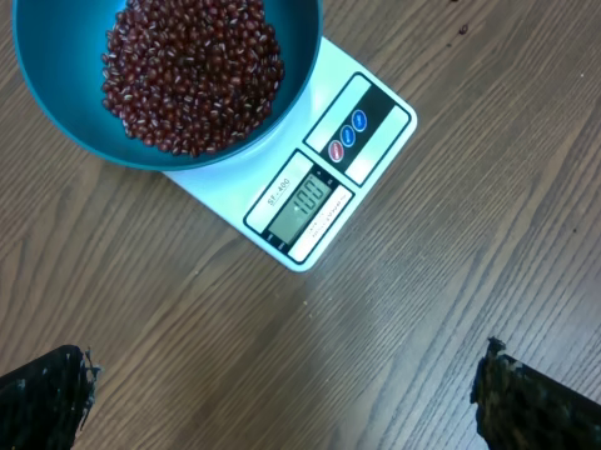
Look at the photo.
Operator: What is the projected distance from the fingertips to the display at (308, 198) along the approach direction?
Robot: Roughly 20.8 centimeters.
Operator: Homework: given the wrist camera view, must the robot's hand move up or down to point directly at the blue bowl at (61, 26)?
Robot: It has to go up to point at the blue bowl at (61, 26).
Operator: The blue bowl at (61, 26), relative to the gripper: left side or right side?
Robot: I'm going with left.
Operator: Compute the depth of the blue bowl at (61, 26) in camera coordinates.
Robot: 24.8 centimeters.
Operator: In this picture, the display at (308, 198) is left of the gripper or right?
Robot: Confirmed: right.
